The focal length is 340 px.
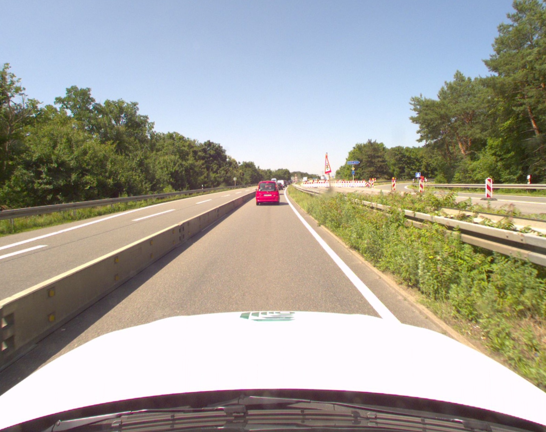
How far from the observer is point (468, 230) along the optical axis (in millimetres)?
4886

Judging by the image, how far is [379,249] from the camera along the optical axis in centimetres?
604

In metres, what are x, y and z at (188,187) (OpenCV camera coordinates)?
(-12.31, -4.12, 47.88)

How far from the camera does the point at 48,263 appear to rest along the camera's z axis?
260 inches

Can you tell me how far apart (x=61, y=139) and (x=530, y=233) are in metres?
25.1

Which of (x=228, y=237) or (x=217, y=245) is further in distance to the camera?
(x=228, y=237)

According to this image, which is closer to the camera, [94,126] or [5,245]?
[5,245]

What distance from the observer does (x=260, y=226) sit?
39.0 feet

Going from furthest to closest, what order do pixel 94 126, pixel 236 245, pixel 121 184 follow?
pixel 94 126 > pixel 121 184 > pixel 236 245

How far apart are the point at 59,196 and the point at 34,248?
14.9 metres

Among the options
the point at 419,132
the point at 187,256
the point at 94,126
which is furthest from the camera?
the point at 419,132

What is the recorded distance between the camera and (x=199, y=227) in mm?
10722

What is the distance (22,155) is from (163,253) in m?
22.9

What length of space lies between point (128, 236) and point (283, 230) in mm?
4650

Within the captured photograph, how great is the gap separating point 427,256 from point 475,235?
70cm

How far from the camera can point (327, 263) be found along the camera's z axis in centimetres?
645

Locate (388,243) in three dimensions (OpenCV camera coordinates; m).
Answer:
(1.97, 0.45, 5.94)

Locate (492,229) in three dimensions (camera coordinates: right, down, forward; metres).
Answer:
(2.66, 0.15, 4.24)

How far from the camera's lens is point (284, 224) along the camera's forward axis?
1263 cm

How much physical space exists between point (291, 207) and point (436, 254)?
53.0 ft

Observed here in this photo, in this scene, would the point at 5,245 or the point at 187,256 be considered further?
the point at 5,245

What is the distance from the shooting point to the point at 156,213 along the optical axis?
1799cm

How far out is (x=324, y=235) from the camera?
9.78m
